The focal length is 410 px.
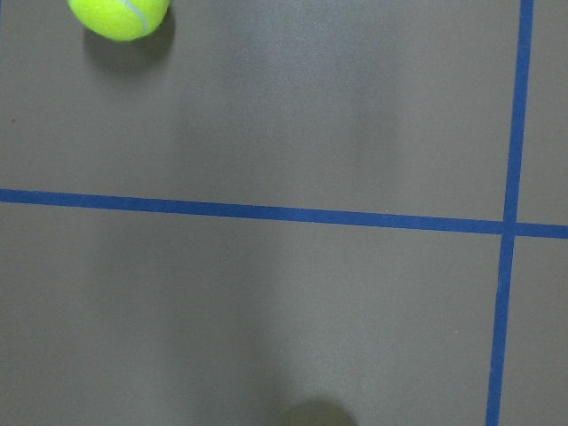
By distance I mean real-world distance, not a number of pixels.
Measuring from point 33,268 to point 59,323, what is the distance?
0.047 metres

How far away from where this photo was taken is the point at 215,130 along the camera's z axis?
0.313 meters

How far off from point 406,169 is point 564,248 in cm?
13.7

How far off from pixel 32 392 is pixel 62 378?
0.027 m

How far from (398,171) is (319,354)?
0.154 metres

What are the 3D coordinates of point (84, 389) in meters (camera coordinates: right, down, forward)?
(-0.157, 0.140, 0.321)

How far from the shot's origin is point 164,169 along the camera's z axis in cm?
31.4

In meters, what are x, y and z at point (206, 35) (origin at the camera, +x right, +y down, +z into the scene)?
(-0.059, -0.134, 0.311)

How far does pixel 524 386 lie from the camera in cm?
31.8

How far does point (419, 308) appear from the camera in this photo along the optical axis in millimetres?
317

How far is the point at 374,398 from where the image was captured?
0.319 m

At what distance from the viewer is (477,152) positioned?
0.312 metres

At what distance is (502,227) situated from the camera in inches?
12.38

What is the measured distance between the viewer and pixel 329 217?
0.315 meters

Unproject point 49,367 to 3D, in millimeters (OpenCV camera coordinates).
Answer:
(-185, 123, 321)

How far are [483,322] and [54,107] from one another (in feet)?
1.213

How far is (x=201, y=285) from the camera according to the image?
0.318m
